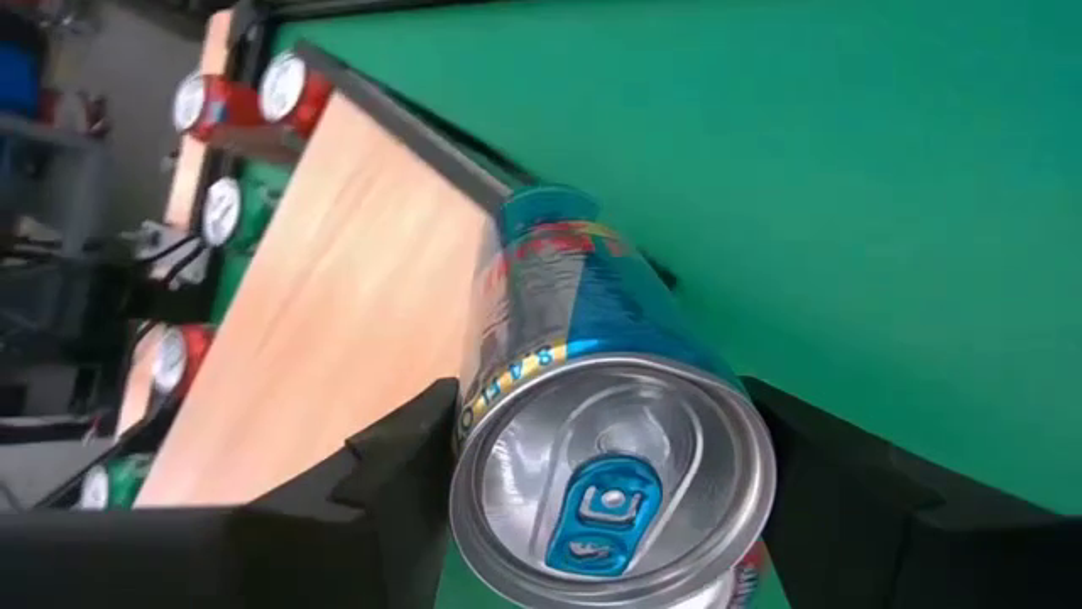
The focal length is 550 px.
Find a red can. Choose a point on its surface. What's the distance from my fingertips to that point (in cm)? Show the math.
Where the fingertips would meet: at (595, 400), depth ≈ 10.9 cm
Red can: at (295, 87), depth ≈ 40.8 cm
Ahead = object depth − fingertip depth = 40.8 − 10.9 = 29.9 cm
Right of the fingertips ≈ -19.7 cm
Down from the fingertips ≈ -18.4 cm
Total distance = √(ahead² + right² + down²) = √(29.9² + (-19.7)² + (-18.4)²) = 40.3 cm
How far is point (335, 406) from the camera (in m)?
0.32
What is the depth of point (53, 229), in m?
2.42
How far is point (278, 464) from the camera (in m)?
0.34
